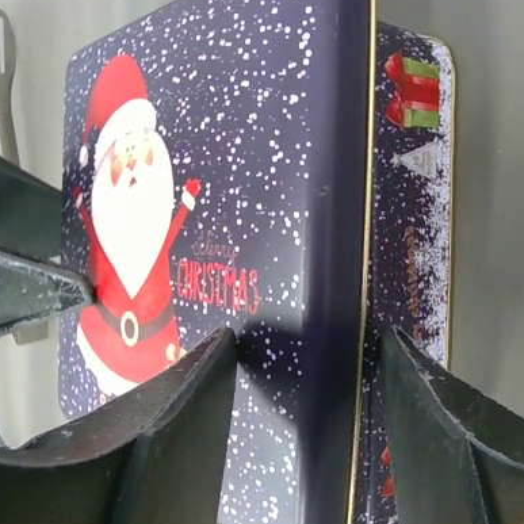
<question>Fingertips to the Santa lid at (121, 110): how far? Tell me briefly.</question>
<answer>The Euclidean distance from the gripper fingertips to the Santa lid at (121, 110) is 108 millimeters.</answer>
